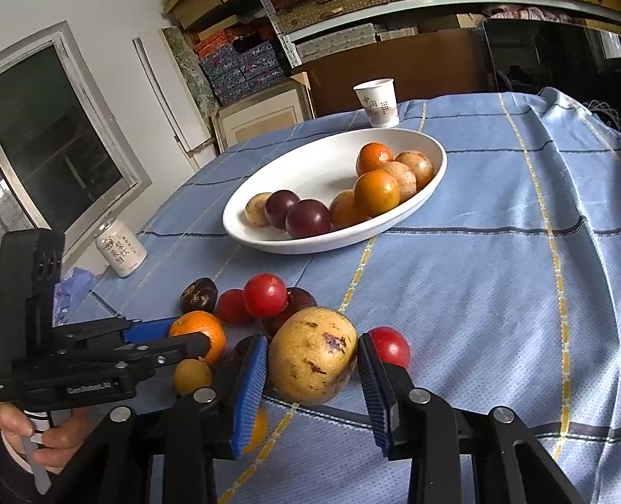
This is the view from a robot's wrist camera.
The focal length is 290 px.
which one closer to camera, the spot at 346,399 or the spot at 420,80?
the spot at 346,399
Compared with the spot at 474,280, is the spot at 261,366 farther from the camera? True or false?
false
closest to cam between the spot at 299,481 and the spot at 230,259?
the spot at 299,481
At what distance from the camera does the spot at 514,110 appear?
37.7 cm
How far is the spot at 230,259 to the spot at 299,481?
24.4 cm
